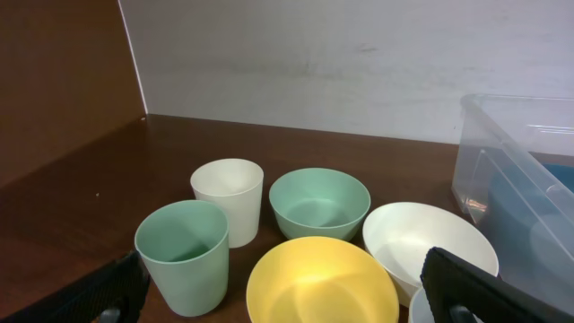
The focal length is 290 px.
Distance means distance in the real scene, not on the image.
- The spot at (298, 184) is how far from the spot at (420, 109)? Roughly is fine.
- 32 cm.
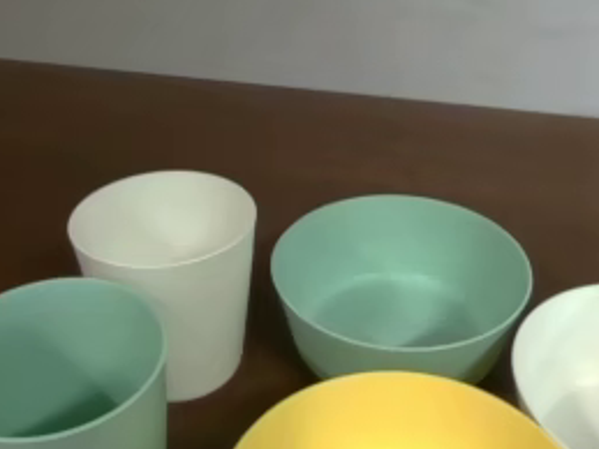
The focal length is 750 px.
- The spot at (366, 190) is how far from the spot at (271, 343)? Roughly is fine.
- 16 cm.
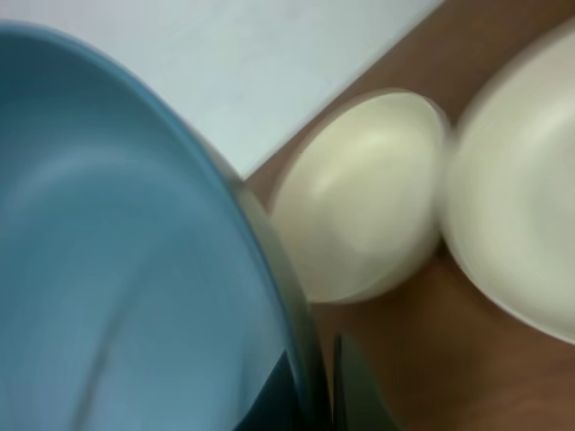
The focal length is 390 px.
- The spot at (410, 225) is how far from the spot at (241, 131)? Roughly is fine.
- 32 cm.
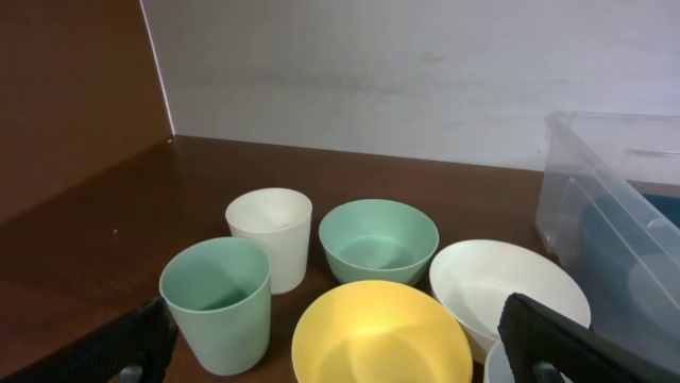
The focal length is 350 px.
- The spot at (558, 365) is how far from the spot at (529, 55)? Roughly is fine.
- 55 cm.
